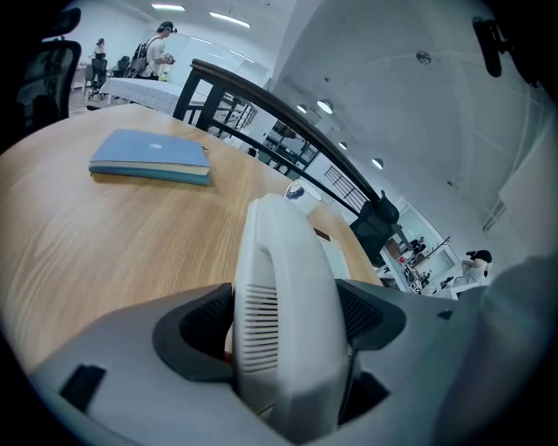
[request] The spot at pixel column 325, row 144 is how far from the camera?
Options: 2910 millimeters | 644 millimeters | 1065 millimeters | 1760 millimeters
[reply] 644 millimeters
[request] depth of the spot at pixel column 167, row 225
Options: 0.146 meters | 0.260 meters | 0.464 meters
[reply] 0.146 meters
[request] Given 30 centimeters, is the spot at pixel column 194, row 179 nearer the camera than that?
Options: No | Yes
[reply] Yes
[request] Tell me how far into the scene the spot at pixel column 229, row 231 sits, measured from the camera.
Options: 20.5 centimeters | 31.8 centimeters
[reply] 20.5 centimeters
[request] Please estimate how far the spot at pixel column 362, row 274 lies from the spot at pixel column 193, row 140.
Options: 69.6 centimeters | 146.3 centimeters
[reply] 69.6 centimeters
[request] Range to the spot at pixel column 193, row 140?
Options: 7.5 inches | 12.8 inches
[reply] 12.8 inches
